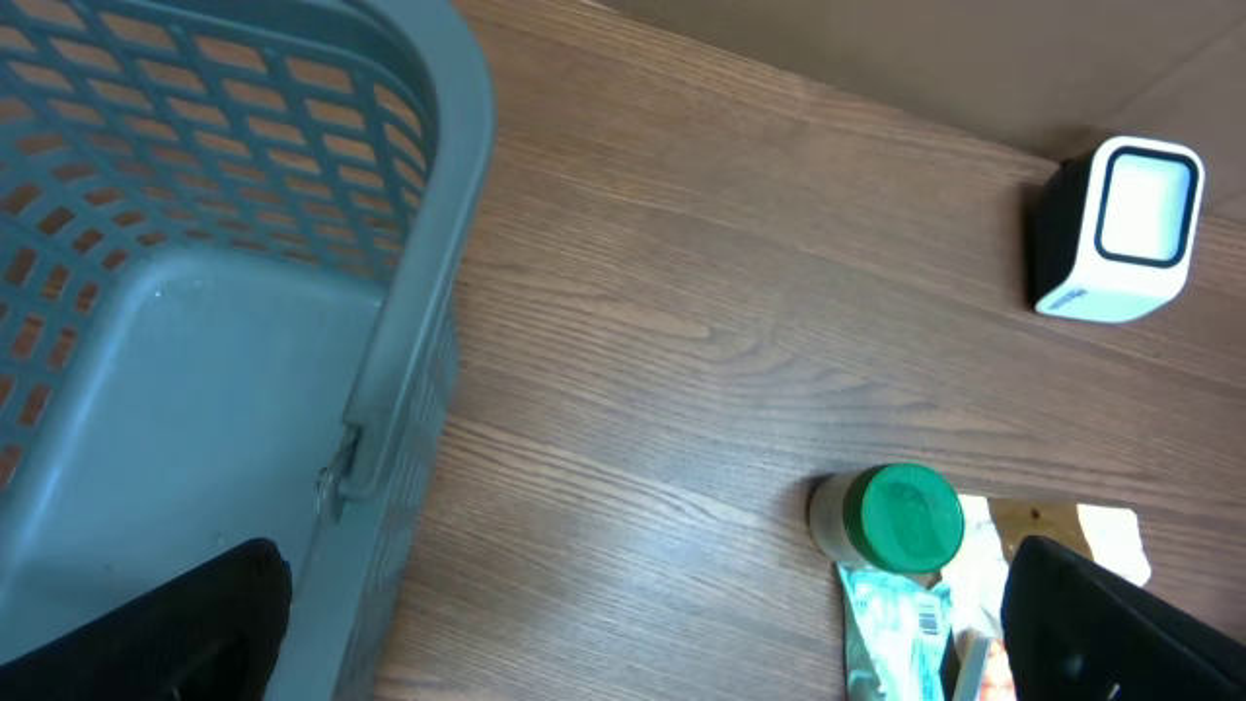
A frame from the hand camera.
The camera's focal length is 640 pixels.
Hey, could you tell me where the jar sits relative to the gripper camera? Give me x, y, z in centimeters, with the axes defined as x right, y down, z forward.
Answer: (15.5, 9.4, 37.6)
